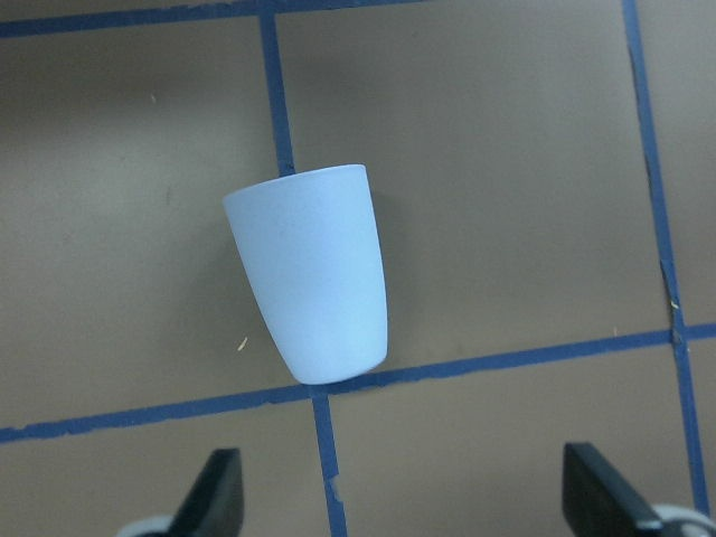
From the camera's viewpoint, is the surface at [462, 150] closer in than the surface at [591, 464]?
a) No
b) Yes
a
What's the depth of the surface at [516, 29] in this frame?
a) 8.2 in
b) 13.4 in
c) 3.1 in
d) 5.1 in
b
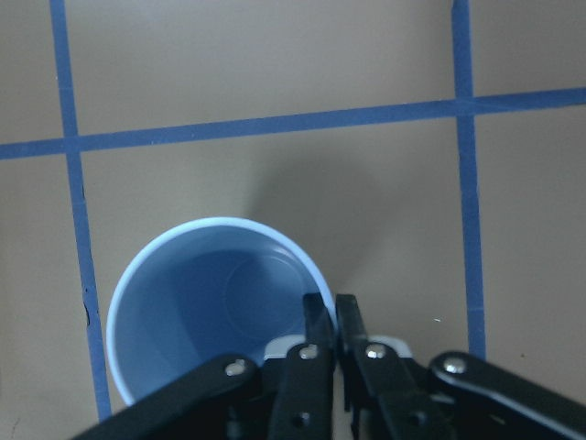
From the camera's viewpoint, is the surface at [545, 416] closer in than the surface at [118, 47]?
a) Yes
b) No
a
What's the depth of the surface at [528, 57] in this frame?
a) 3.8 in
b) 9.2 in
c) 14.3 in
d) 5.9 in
b
